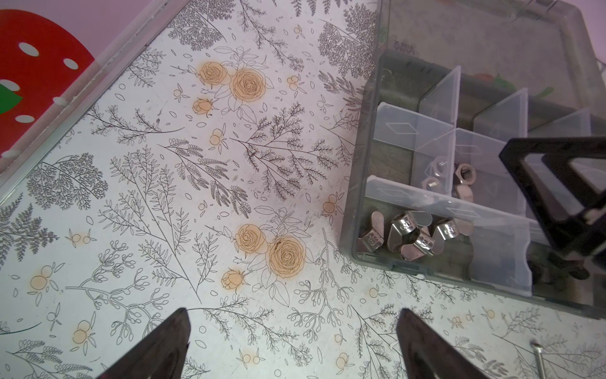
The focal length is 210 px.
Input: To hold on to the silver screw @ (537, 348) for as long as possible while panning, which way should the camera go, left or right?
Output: right
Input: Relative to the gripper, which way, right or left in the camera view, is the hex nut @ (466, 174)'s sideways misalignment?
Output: right
